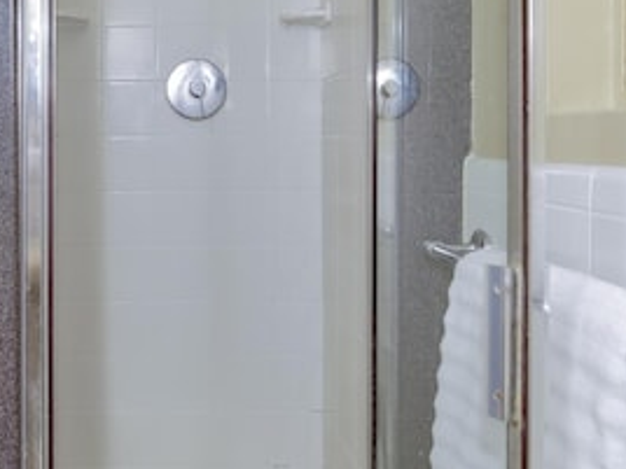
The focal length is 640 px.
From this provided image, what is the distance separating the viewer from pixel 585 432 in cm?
82

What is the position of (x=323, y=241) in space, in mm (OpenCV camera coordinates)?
(12, 11, 1840)

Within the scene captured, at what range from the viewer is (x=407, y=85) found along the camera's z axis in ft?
3.75

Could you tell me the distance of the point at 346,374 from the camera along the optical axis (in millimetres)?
1706

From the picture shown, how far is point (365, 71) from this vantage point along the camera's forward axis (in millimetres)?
1384

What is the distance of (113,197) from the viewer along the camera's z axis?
1.72 m

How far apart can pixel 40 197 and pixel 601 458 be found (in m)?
0.78

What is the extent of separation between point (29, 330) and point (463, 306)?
646mm

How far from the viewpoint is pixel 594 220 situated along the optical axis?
3.04 ft

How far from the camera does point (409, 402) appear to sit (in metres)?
1.21

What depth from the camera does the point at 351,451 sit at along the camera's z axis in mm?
1685

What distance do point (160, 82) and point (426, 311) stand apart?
3.25 feet

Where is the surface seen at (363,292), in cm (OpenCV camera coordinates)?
(10, 13, 156)

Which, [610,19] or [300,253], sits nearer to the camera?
[610,19]

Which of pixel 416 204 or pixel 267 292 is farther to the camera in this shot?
pixel 267 292

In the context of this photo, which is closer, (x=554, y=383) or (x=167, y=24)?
(x=554, y=383)

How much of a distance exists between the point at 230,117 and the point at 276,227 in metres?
0.34

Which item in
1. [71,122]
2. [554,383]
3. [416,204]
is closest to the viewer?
[554,383]

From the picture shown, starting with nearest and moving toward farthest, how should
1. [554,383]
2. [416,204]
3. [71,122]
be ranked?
[554,383] → [416,204] → [71,122]

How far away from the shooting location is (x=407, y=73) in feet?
3.74

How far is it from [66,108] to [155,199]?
1.17 feet

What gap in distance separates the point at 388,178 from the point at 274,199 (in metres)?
0.65

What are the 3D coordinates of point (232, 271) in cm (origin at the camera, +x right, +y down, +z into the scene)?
(-24, 10, 182)
